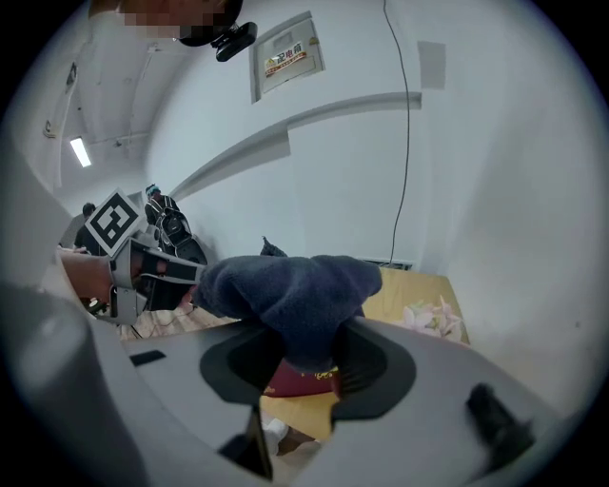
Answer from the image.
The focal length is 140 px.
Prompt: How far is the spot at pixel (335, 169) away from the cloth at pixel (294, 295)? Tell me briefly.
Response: Just about 0.710 metres.

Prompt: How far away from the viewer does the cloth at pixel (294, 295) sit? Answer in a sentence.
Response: The camera is 0.078 metres from the cloth at pixel (294, 295).

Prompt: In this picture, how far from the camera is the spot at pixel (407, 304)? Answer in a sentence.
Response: The camera is 0.392 metres from the spot at pixel (407, 304).

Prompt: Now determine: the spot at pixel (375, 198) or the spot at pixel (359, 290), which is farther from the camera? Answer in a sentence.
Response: The spot at pixel (375, 198) sits farther back.

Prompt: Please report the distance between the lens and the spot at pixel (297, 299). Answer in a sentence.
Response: It's about 0.077 metres away.

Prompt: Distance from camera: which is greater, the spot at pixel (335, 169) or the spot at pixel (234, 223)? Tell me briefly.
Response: Probably the spot at pixel (234, 223).

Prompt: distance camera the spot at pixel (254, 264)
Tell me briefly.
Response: Close to 0.091 metres.

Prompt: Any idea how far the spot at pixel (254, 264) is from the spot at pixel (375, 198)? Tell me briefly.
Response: approx 0.678 metres

